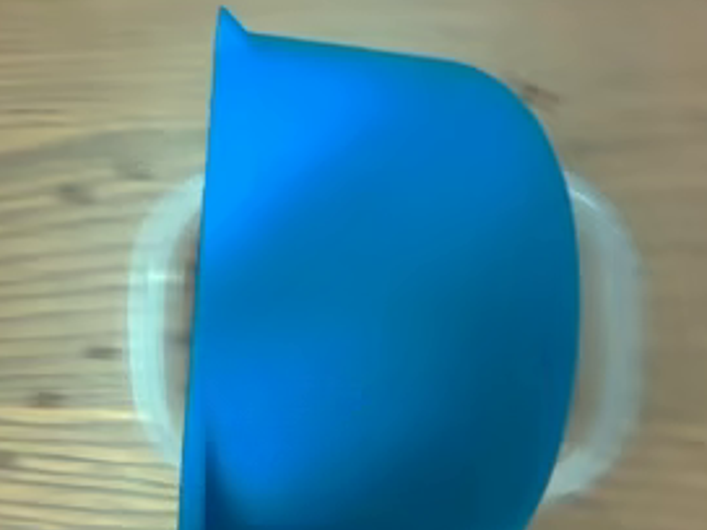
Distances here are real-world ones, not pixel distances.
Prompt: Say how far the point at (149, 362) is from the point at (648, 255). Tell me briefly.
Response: approx 0.201 meters

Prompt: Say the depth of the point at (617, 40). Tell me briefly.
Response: Estimated at 0.357 meters.

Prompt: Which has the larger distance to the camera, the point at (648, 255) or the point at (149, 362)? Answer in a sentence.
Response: The point at (648, 255) is farther.

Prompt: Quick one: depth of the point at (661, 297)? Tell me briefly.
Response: 0.355 meters from the camera.

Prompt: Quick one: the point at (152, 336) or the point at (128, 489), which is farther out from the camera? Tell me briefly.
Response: Farther: the point at (128, 489)

